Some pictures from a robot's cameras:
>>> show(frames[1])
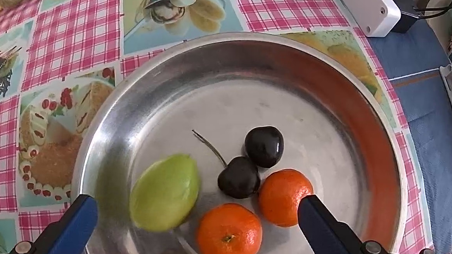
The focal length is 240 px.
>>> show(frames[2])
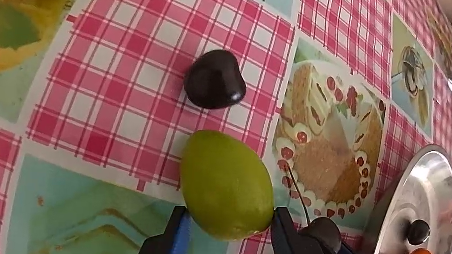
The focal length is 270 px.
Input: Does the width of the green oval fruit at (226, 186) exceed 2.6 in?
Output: Nope.
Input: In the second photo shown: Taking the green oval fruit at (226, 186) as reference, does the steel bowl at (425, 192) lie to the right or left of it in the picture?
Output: right
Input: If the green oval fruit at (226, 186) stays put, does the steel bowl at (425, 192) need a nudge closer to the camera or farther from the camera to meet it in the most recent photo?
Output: closer
